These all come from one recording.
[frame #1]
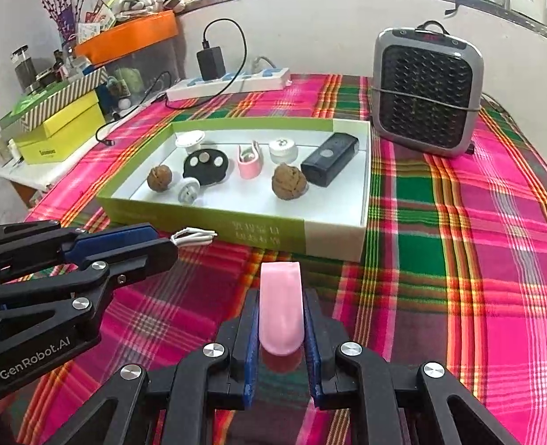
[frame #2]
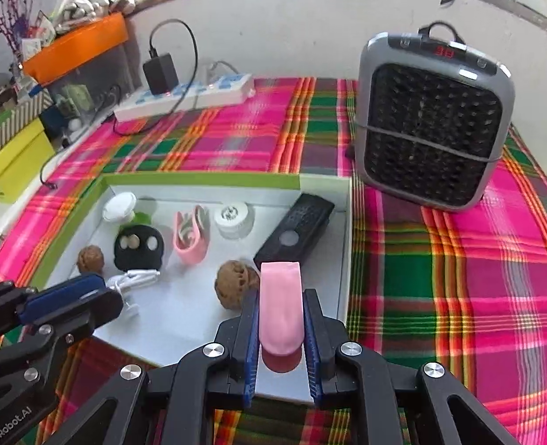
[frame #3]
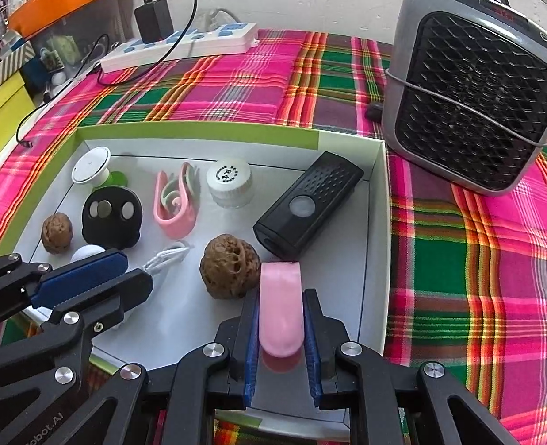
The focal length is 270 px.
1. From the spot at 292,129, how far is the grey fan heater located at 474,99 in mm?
111
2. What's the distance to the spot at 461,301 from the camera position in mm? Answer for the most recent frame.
123
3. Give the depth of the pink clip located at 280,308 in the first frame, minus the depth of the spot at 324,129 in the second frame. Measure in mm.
-197
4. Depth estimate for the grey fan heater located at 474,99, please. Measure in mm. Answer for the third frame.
111
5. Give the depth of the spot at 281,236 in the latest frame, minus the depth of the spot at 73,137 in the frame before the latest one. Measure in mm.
-311
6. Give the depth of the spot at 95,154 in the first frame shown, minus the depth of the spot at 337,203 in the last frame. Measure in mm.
256
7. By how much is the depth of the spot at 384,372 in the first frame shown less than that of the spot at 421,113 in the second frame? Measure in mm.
86
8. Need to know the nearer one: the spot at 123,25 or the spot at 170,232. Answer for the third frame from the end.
spot at 170,232
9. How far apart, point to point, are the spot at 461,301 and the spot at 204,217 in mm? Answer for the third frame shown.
160
